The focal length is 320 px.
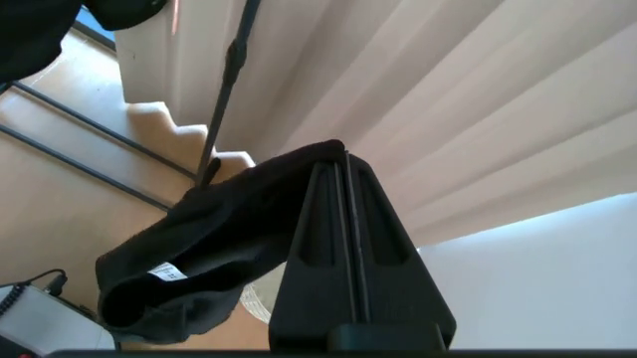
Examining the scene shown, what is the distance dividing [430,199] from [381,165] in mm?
236

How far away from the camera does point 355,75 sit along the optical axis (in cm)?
82.1

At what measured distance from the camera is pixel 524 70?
65.6 cm

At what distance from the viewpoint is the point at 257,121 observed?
3.910ft

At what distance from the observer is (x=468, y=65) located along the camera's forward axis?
68.9 centimetres

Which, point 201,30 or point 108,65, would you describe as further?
point 108,65

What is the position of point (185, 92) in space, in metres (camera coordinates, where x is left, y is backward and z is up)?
(0.467, -1.128, 0.304)

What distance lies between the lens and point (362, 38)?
72.7cm

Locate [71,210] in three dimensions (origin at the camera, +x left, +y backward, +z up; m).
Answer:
(0.837, -1.071, -0.107)

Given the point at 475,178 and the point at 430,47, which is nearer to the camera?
the point at 430,47

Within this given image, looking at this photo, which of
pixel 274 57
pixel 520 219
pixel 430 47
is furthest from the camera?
pixel 520 219

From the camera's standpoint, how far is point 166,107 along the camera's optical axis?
1.344 meters

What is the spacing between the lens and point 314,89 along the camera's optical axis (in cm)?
91.8

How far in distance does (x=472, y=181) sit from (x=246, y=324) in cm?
93.4

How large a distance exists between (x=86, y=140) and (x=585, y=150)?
1566 millimetres

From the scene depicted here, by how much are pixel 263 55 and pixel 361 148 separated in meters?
0.406

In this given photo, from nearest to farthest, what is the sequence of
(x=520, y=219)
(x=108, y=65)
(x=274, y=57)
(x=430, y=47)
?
(x=430, y=47)
(x=274, y=57)
(x=520, y=219)
(x=108, y=65)

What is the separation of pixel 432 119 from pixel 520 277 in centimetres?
57.3

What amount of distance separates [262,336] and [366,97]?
926mm

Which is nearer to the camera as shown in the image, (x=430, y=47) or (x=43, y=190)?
(x=430, y=47)

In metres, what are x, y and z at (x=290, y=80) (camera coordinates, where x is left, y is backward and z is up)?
(0.083, -0.971, 0.300)

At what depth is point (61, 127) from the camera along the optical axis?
45.49 inches

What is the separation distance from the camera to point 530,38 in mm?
603
